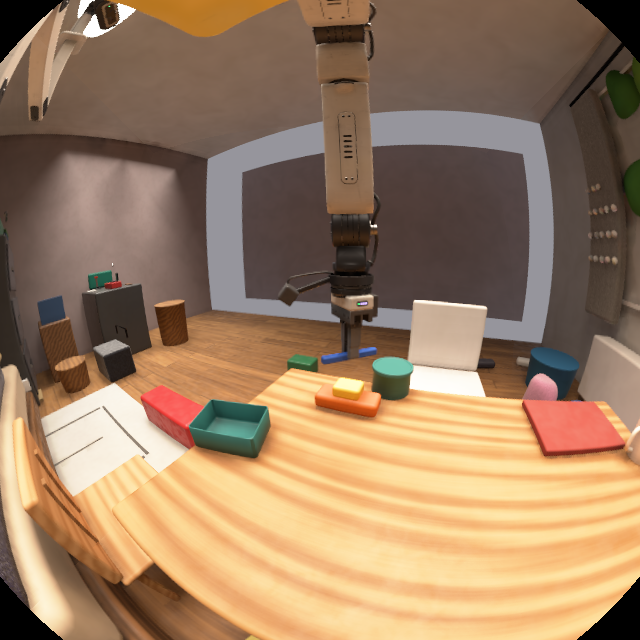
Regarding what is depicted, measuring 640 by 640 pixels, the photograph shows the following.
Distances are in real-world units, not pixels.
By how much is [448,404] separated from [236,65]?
8.865 ft

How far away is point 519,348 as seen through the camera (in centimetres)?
204.6

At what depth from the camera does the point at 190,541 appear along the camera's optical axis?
19.7cm

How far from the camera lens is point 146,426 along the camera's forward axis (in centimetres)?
107.1

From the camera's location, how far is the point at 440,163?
115.42 inches

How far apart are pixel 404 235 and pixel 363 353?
3.585 metres

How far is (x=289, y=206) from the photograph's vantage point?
4.121m

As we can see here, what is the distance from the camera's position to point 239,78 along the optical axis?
56.17 inches

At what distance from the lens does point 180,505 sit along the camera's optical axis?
0.823 ft

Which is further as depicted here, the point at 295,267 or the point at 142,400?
the point at 295,267

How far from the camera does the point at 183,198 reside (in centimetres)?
308.0

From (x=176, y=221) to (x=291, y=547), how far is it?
3.957 meters

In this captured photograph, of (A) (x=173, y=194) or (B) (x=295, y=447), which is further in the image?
(A) (x=173, y=194)

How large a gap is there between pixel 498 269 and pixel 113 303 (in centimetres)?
489.2

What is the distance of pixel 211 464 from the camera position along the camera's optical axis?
0.345m

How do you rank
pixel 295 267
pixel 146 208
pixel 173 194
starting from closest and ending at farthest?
pixel 146 208 < pixel 173 194 < pixel 295 267

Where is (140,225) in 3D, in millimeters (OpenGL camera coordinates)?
(-2398, 1262, -2525)

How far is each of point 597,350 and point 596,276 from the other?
56.5cm

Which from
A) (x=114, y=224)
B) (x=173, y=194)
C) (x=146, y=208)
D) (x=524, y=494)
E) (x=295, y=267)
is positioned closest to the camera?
(x=524, y=494)

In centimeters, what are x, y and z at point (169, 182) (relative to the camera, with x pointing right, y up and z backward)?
(-221.4, 202.3, -277.2)

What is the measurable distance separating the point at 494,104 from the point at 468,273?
7.995ft

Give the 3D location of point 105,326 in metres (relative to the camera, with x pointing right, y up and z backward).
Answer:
(-2.066, -0.063, -1.751)

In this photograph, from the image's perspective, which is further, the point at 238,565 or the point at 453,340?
the point at 453,340
